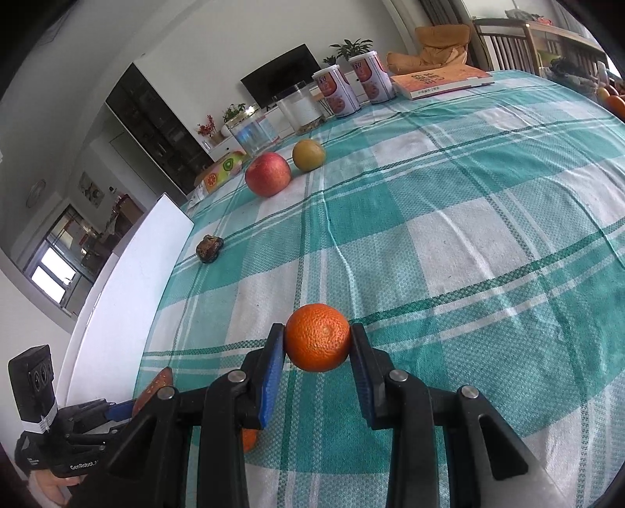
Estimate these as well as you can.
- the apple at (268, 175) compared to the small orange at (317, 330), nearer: small orange
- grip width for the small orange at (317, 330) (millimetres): 31
